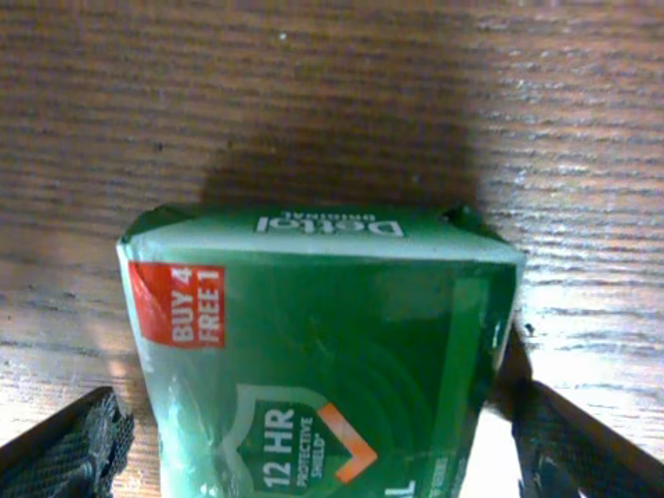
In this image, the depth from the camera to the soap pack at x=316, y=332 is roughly 5.9 cm.
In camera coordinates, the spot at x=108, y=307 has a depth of 8.8 cm.
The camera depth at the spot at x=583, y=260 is 8.9 cm.
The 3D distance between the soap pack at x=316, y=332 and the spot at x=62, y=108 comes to 5.8 cm.
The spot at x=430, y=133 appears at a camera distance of 7.8 cm.
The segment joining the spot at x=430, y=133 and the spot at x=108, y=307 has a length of 7.1 cm.
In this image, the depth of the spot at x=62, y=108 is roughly 7.3 cm.
